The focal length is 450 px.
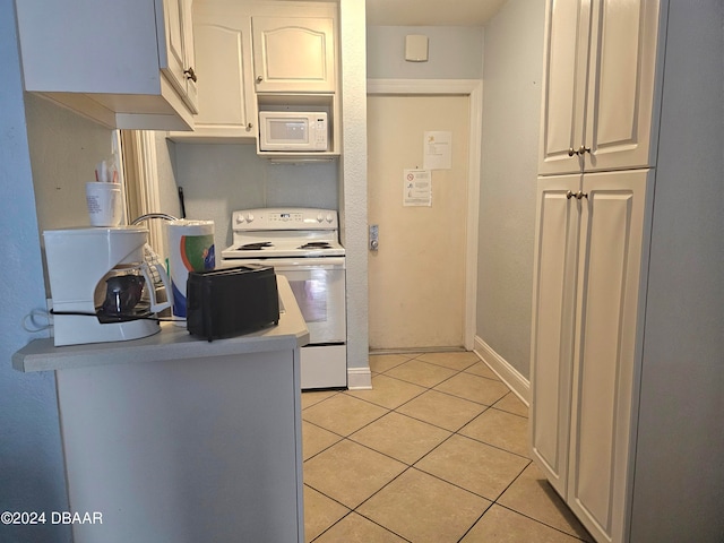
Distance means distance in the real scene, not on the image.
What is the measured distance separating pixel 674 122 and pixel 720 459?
3.31 ft

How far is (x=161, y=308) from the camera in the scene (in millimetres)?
1029

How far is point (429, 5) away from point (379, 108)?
0.74m

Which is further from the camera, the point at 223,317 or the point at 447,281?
the point at 447,281

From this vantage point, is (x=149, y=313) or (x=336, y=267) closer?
(x=149, y=313)

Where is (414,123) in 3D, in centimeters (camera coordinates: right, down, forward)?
(40, -111, 340)

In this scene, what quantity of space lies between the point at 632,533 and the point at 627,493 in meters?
0.14

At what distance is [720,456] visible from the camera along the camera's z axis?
4.47ft

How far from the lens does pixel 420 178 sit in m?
3.46

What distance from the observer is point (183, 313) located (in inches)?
43.6

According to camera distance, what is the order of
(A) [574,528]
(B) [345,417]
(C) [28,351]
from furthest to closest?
(B) [345,417] > (A) [574,528] > (C) [28,351]

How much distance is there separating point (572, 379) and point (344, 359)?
157 centimetres

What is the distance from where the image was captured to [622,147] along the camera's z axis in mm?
1317

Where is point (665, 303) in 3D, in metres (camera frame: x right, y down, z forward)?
(0.86, 0.09, 1.28)

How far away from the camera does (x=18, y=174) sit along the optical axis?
0.96 metres

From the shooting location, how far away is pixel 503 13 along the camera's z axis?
292 centimetres

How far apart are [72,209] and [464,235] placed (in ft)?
9.39

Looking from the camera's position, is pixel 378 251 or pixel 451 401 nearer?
pixel 451 401

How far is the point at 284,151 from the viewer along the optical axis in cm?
295

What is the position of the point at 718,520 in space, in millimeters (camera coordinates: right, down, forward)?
(1114, 778, 1411)

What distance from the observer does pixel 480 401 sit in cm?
278

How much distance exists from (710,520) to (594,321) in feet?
2.29

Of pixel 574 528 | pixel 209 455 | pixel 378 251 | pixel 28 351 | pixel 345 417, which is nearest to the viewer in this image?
pixel 28 351
